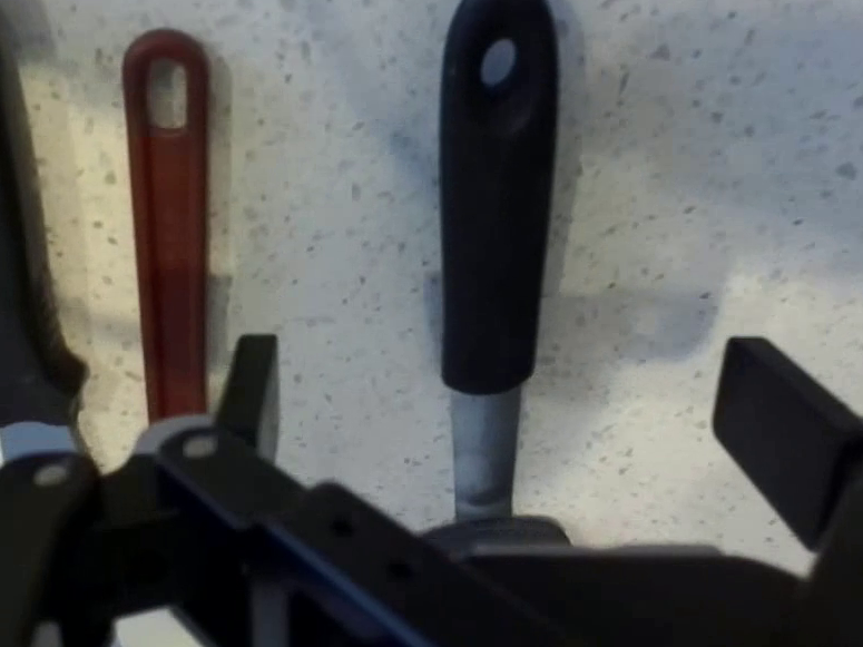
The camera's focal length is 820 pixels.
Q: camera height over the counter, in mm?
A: The camera is 186 millimetres above the counter.
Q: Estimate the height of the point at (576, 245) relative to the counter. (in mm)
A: Relative to the counter, the height of the point at (576, 245) is 0 millimetres.
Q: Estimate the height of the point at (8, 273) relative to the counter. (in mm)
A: Relative to the counter, the height of the point at (8, 273) is 18 millimetres.
